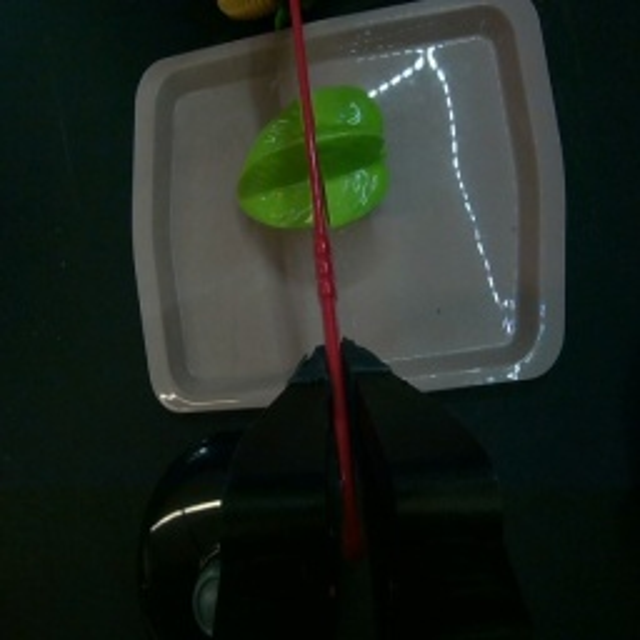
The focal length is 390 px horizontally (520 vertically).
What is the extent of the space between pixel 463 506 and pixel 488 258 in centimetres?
15.8

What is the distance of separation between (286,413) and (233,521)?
26mm

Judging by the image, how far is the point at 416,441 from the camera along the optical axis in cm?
8.2

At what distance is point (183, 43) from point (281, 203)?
10.9cm

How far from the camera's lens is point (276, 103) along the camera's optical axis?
22.7 centimetres

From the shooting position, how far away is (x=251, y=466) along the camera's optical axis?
77 mm

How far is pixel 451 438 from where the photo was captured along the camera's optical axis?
0.083 m

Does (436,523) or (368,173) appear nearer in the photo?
(436,523)

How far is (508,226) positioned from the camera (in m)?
0.208

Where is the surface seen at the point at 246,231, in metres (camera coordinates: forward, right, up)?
(0.224, -0.042, 0.038)

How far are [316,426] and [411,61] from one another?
19.0cm

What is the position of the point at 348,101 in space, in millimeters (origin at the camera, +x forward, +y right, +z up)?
(196, 15, 83)

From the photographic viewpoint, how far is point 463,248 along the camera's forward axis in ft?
0.685

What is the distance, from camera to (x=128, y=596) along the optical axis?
8.79 inches

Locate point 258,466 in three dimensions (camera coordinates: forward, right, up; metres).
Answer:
(0.077, -0.012, -0.021)

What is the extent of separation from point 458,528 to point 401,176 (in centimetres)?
17.1

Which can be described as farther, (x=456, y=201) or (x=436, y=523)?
(x=456, y=201)

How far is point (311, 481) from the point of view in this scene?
0.074 meters

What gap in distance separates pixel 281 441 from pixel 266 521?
0.60 inches

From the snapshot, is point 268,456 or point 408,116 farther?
point 408,116

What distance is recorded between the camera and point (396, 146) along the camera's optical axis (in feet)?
0.716
